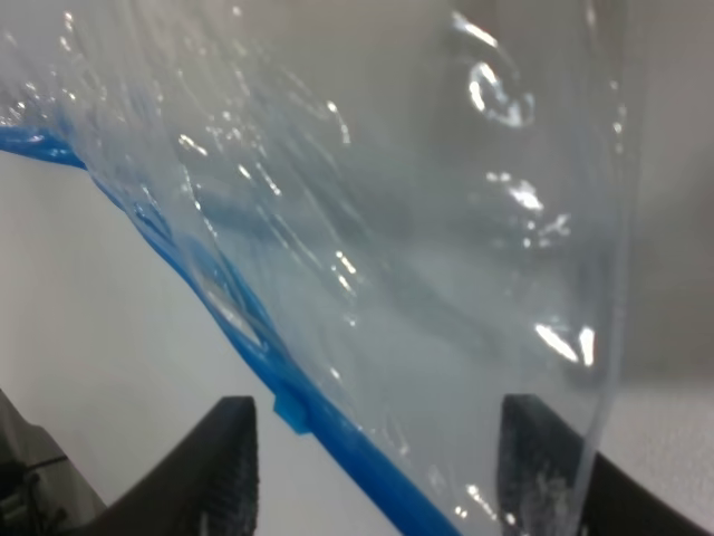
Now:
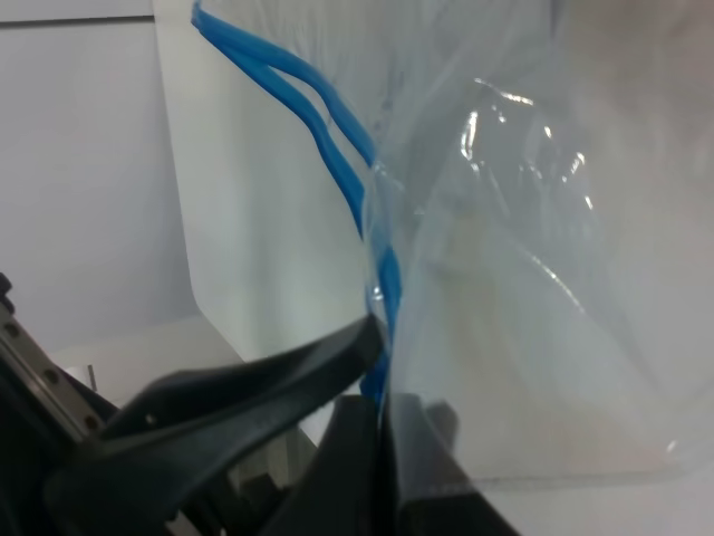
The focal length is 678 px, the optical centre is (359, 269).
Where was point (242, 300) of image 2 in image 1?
out of view
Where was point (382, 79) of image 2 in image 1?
out of view
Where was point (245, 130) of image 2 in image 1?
out of view
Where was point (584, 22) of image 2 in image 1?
out of view
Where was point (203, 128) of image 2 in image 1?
out of view
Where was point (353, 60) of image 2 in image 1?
out of view
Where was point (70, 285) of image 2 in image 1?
out of view
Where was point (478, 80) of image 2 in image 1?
out of view
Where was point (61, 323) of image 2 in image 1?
out of view
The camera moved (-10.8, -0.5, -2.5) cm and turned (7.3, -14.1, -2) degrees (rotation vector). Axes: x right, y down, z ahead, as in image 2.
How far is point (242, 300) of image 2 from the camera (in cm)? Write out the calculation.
Match in image 1: out of view, so can't triangulate
Estimated depth ≈ 68.1 cm
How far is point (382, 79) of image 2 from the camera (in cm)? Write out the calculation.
Match in image 1: out of view, so can't triangulate
Estimated depth ≈ 38.2 cm
